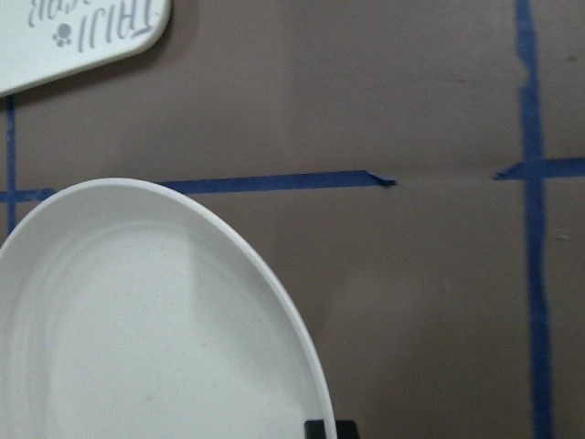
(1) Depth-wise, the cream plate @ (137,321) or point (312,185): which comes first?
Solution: the cream plate @ (137,321)
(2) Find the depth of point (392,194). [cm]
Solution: 25.7 cm
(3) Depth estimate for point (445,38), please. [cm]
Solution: 24.7 cm
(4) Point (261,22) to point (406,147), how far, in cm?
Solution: 13.1 cm
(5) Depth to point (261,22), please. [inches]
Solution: 11.3 in
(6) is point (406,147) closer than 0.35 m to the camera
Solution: yes
